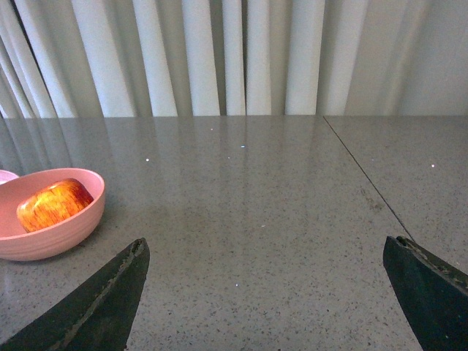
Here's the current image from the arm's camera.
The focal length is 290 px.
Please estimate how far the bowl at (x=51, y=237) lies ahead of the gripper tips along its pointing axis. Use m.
Approx. 0.122 m.
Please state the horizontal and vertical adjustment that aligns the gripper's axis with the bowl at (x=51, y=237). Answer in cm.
The gripper should go 17.3 cm to the left and 10.6 cm down.
